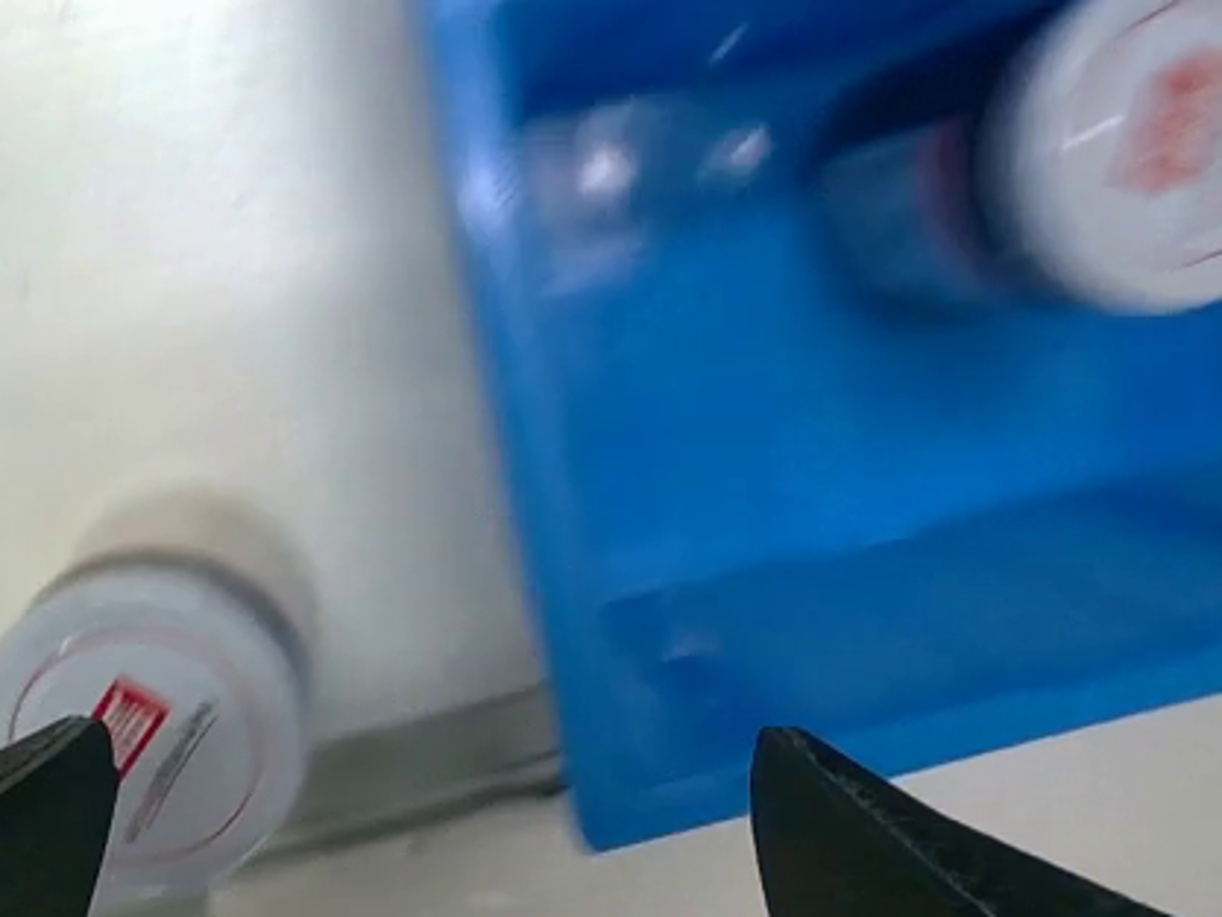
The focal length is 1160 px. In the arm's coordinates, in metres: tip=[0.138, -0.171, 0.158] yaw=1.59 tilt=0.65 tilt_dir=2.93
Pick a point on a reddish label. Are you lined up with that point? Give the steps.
Reddish label: at (1176, 127)
Spot straight below the gripper: (348, 539)
Gap right in the picture ≈ 0.136 m
Gap up in the picture ≈ 0.086 m
Picture right, in the arm's axes = (cos(yaw), sin(yaw)) = (cos(1.59), sin(1.59)) = (-0.019, 1.000)
Picture up, in the arm's axes = (-sin(yaw), cos(yaw)) = (-1.000, -0.019)
Move = gap right * picture right + gap up * picture up = 0.136 * (-0.019, 1.000) + 0.086 * (-1.000, -0.019) = (-0.089, 0.134) m
Target = tip + move = (0.138, -0.171) + (-0.089, 0.134) = (0.049, -0.037) m
Length of the move = sqrt((-0.089)^2 + 0.134^2) = 0.161 m
Lined up (within 0.02 m)? 0.161 >= 0.02, so no
